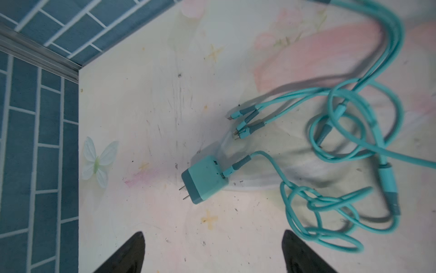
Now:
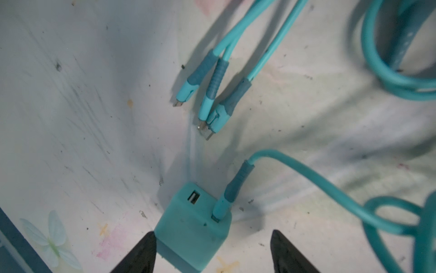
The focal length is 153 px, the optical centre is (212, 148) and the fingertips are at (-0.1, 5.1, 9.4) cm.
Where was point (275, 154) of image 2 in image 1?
[266, 154]
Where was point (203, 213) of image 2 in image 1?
[217, 169]
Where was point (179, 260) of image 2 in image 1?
[193, 188]
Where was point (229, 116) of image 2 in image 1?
[250, 134]
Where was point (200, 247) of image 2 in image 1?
[209, 183]
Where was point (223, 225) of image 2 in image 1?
[225, 181]
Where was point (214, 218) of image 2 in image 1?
[221, 175]
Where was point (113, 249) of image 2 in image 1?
[140, 181]
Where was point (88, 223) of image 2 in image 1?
[135, 157]
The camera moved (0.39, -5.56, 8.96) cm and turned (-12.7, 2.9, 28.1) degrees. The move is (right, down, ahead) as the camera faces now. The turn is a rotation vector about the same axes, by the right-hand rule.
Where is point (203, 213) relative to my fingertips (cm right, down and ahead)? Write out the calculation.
Same point in image 1: (217, 169)
Lens distortion: small
With the camera's turn undone = (217, 169) rotated by (12.7, -2.9, -28.1) degrees = (211, 133)
Shift in y = 133 − 213 = -80 px
Pixels from centre = 133 − 148 = -15 px
Depth = (focal length × move down − pixels from centre × move ahead) / shift = (153 × (-5.56) − (-15) × 8.96) / (-80) = (-850.68 − (-134.4)) / (-80) = -716.28 / (-80) = 9.0 cm
Right of the camera ≈ -0.5 cm
Down from the camera ≈ 3.5 cm
Offset = (right, down, depth) − fingertips = (-0.5, 3.5, 9.0) − (-0.1, 5.1, 9.4) = (-0.4, -1.6, -0.4) cm
Would closing now pinch that exact spot? maybe
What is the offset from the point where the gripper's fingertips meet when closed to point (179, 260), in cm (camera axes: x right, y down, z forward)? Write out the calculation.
Same point in image 1: (193, 188)
Lens distortion: small
With the camera's turn undone = (193, 188) rotated by (12.7, -2.9, -28.1) degrees = (199, 160)
Shift in y = 160 − 260 = -100 px
Pixels from centre = 160 − 148 = 12 px
Depth = (focal length × move down − pixels from centre × move ahead) / shift = (153 × (-5.56) − 12 × 8.96) / (-100) = (-850.68 − 107.52) / (-100) = -958.2 / (-100) = 9.6 cm
Right of the camera ≈ -2.0 cm
Down from the camera ≈ 6.5 cm
Offset = (right, down, depth) − fingertips = (-2.0, 6.5, 9.6) − (-0.1, 5.1, 9.4) = (-1.9, 1.4, 0.2) cm
Would closing now pinch that exact spot? maybe
